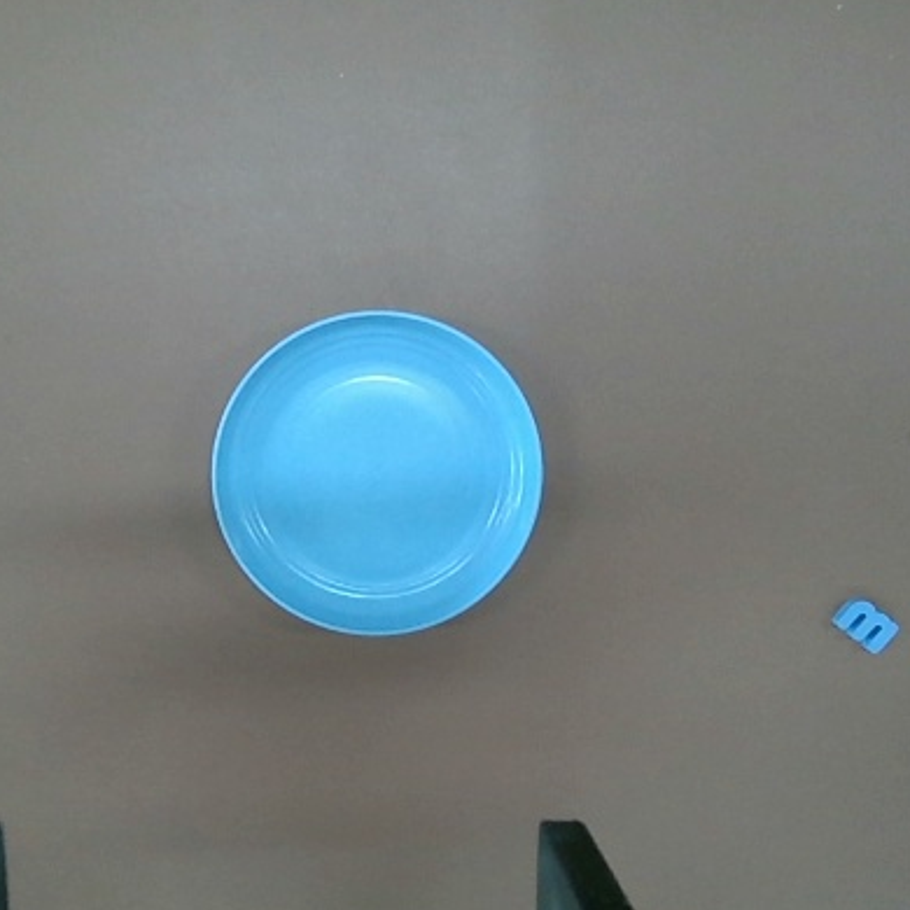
1. In the robot's wrist image, does the tool tip move up or down to aim at the blue plate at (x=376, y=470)?
Up.
2. how far do I still have to push forward to be even with the blue plate
399 millimetres.
3. Is the blue plate on the gripper's right or left side?
Right.
